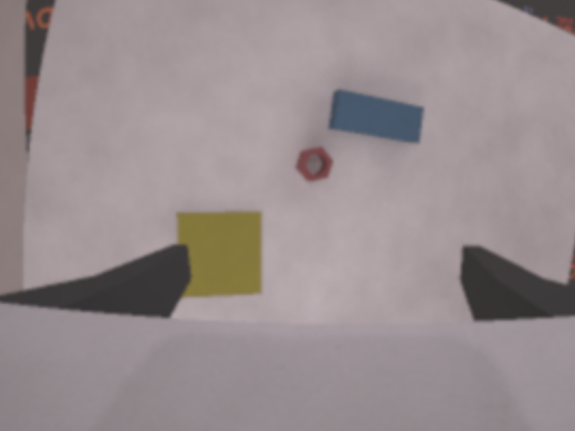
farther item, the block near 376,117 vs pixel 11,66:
pixel 11,66
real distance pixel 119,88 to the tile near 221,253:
0.155 metres
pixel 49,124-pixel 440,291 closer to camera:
pixel 49,124
